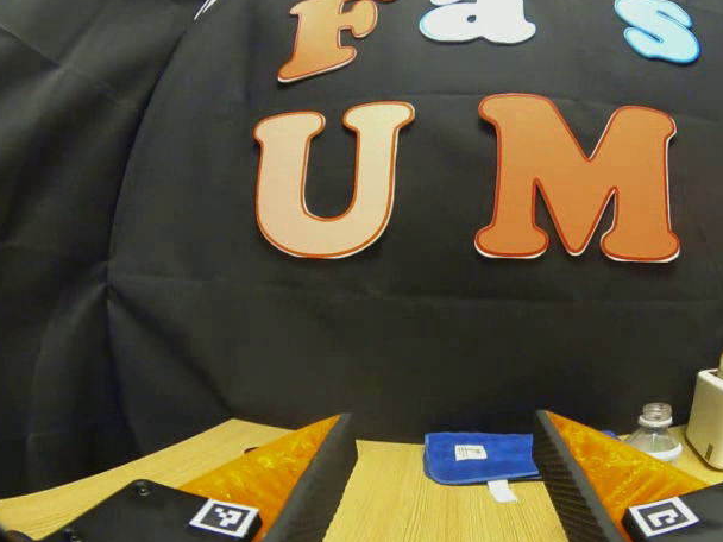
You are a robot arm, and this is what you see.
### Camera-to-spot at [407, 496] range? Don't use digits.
Forty-six centimetres.

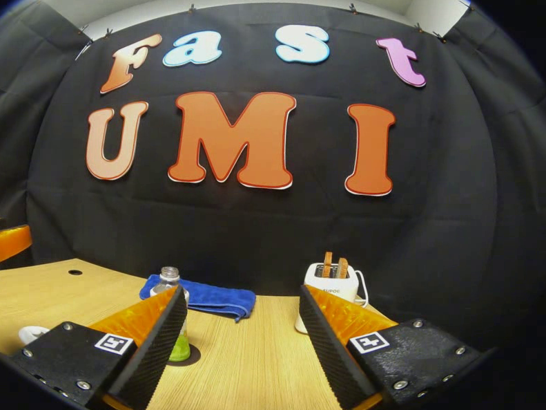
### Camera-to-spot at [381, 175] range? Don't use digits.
Fifty-eight centimetres.

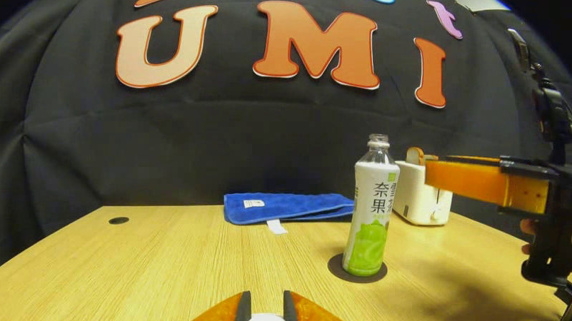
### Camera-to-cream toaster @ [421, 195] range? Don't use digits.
Forty-seven centimetres.

